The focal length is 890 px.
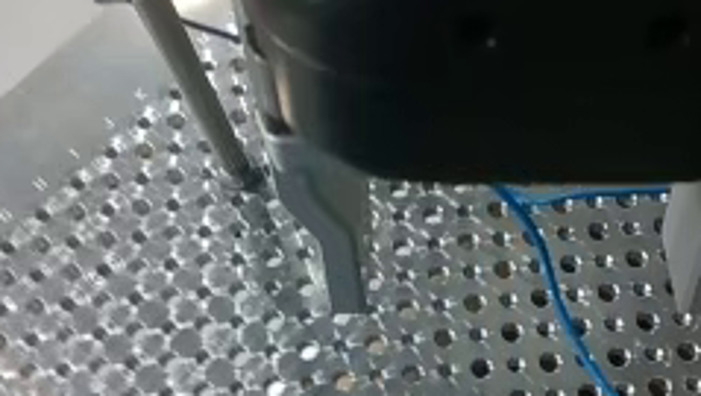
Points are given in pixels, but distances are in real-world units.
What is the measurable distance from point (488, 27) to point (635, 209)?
1.036 ft

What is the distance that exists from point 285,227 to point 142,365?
0.268ft

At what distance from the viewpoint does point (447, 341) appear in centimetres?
36.3

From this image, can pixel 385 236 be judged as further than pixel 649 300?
Yes

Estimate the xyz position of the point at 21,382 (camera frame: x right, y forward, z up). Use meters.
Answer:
(-0.132, 0.375, -0.075)

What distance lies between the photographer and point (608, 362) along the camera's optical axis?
34.7 cm

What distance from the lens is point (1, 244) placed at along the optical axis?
0.40 metres

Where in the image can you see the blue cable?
(593, 371)

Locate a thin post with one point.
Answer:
[177,51]

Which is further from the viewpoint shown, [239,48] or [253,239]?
[239,48]

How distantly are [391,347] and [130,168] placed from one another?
0.474 feet

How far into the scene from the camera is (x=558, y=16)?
0.08 metres

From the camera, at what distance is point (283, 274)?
1.250 feet

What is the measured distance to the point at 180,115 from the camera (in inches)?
16.69

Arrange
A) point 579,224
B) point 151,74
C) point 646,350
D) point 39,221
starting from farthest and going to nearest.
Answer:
point 151,74 > point 39,221 > point 579,224 > point 646,350

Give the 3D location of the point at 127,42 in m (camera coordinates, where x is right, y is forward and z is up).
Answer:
(-0.104, 0.443, 0.073)

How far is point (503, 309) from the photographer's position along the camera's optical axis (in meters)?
0.36

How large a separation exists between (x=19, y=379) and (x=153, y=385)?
0.06m

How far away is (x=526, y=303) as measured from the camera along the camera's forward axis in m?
0.36
